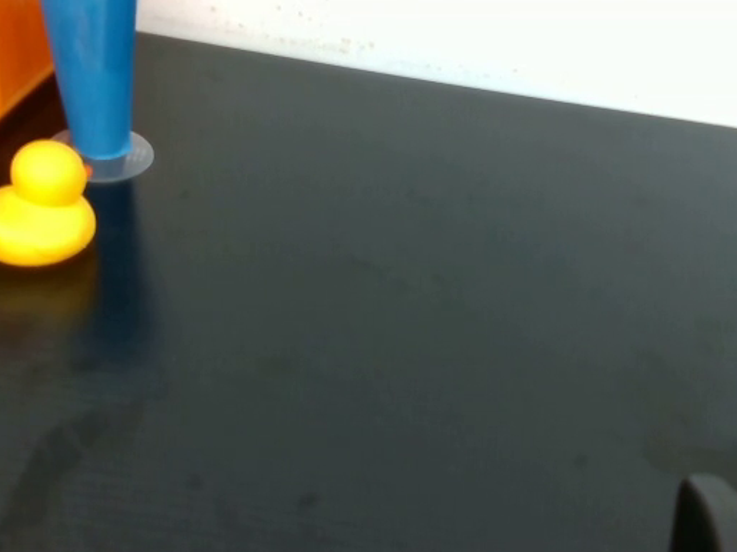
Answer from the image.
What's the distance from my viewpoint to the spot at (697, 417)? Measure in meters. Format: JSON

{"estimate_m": 0.403}

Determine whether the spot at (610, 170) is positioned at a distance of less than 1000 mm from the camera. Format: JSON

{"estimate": true}

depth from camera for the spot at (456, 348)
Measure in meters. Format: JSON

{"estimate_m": 0.415}

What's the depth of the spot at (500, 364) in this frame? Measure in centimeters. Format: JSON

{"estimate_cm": 41.0}

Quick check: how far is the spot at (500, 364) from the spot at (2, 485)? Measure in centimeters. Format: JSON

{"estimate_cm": 21.9}

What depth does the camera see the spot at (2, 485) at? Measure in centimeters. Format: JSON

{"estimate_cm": 32.4}

